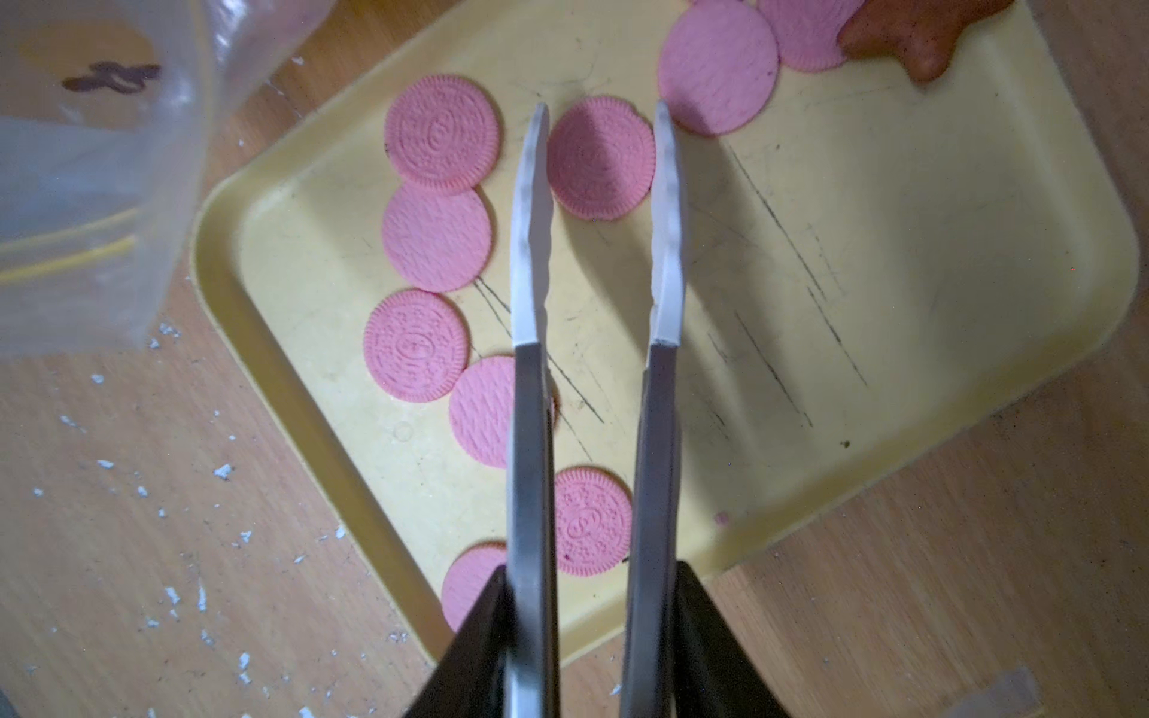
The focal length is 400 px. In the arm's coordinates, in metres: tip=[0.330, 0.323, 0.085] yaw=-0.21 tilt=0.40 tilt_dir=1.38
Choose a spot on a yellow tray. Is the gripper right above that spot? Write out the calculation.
Yellow tray: at (869, 312)
Going straight down, the gripper lands at: (585, 476)
Gap right in the image ≈ 0.111 m
Gap up in the image ≈ 0.063 m
Image right, in the arm's axes = (cos(yaw), sin(yaw)) = (cos(-0.21), sin(-0.21)) = (0.978, -0.208)
Image up, in the arm's axes = (-sin(yaw), cos(yaw)) = (0.208, 0.978)
Move = gap right * image right + gap up * image up = 0.111 * (0.978, -0.208) + 0.063 * (0.208, 0.978) = (0.122, 0.039) m
Goal = tip + move = (0.330, 0.323) + (0.122, 0.039) = (0.452, 0.362) m
Distance to move = sqrt(0.122^2 + 0.039^2) = 0.128 m
Lined up (within 0.02 m)? 0.128 >= 0.02, so no
